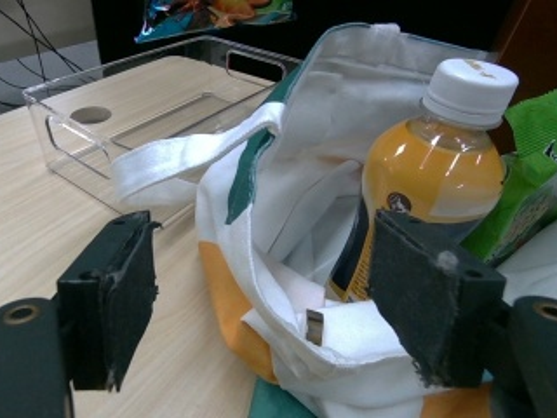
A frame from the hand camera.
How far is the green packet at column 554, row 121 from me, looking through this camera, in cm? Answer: Approx. 17 centimetres
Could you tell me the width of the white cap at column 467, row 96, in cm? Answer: Approx. 3 centimetres
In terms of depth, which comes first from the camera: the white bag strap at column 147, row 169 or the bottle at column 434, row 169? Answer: The bottle
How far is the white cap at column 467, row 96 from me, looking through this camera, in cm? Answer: Approx. 14 centimetres
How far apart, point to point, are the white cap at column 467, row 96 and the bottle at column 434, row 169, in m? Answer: Approx. 0.03 metres
